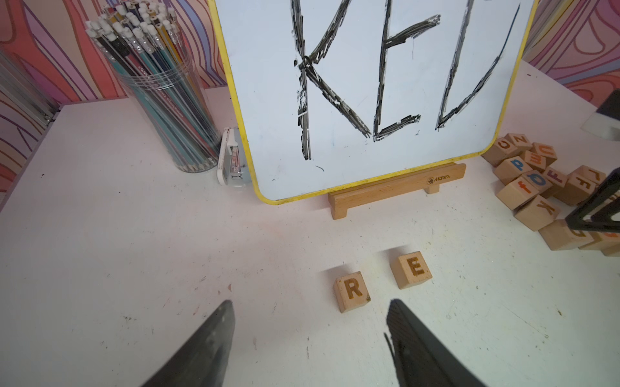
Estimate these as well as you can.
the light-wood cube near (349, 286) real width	3.3 cm.
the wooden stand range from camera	28.3 cm.
